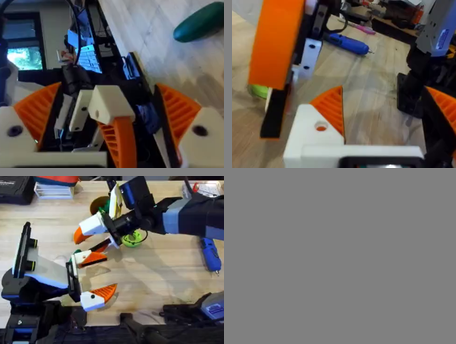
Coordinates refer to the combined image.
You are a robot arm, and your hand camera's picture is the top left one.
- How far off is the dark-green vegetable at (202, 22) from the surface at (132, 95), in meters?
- 0.231 m
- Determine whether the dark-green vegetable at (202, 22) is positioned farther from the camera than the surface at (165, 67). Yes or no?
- no
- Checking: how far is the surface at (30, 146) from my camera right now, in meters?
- 0.114 m
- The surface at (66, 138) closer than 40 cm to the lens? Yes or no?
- yes
